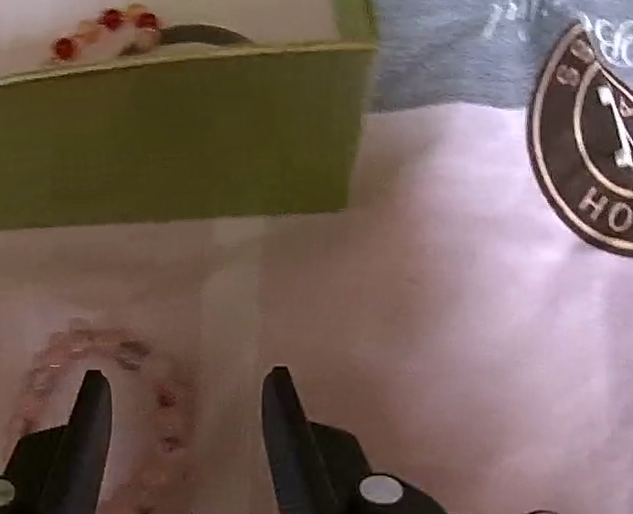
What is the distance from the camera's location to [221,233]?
6.17 inches

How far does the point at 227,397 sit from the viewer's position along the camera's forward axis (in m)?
0.143

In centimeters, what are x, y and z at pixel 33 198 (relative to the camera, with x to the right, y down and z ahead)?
(-7.4, -1.6, 13.5)

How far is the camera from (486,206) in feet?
0.536

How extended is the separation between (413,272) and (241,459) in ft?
0.223

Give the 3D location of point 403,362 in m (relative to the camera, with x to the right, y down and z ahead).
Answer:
(0.024, 0.028, 0.149)

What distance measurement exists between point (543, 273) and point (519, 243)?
0.038ft

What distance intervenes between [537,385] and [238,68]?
0.116 meters

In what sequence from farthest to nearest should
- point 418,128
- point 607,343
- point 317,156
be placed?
point 418,128
point 607,343
point 317,156

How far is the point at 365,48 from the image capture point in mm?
92

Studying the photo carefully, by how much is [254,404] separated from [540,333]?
8.2 cm

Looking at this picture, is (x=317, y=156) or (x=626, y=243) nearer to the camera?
(x=317, y=156)

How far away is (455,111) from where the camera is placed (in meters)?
0.173

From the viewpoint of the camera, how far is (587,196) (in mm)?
159

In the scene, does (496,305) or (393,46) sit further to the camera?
(393,46)

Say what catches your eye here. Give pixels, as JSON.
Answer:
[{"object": "dark band", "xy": [209, 35]}, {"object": "red-and-white beaded bracelet", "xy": [109, 35]}, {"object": "pink beaded bracelet", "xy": [174, 422]}]

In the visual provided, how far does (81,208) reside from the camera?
0.145 metres

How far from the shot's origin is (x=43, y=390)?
14.0cm
